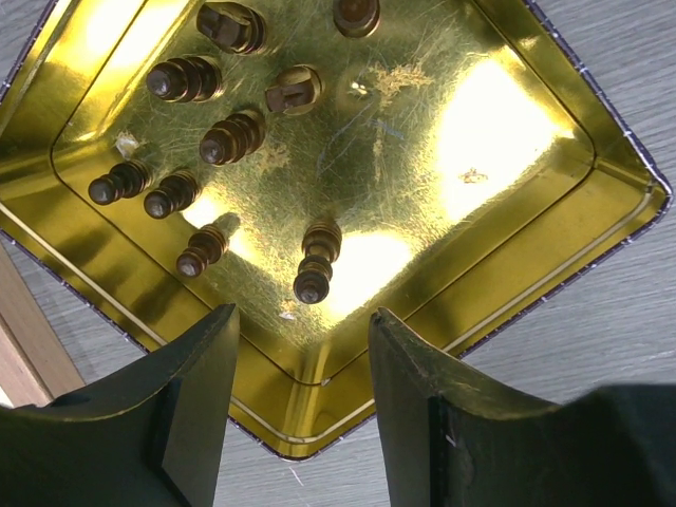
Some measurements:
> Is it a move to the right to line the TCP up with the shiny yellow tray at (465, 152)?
Yep.
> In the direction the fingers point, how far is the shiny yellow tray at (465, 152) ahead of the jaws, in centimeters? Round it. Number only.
7
